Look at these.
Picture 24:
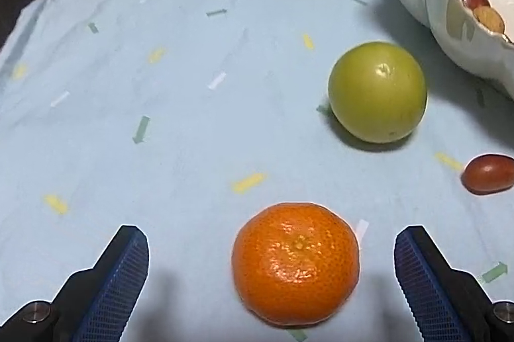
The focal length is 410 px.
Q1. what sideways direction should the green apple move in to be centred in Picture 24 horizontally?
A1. Left

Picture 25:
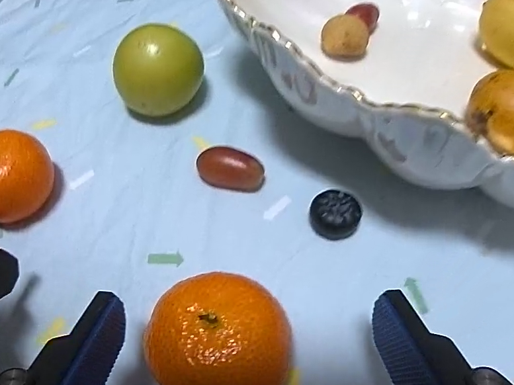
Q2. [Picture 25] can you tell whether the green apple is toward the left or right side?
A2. Left

